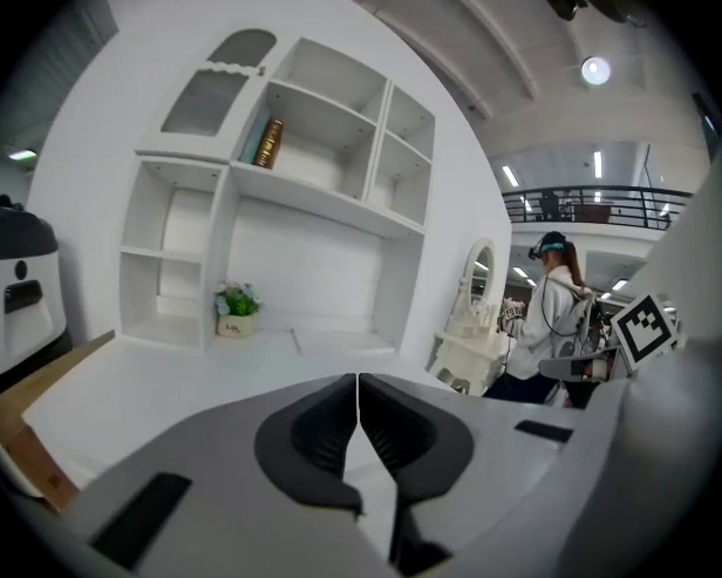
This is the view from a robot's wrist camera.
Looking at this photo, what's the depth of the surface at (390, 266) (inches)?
approx. 32.9 inches

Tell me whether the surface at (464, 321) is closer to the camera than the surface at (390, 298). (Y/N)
N

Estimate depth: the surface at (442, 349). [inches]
approx. 45.9 inches

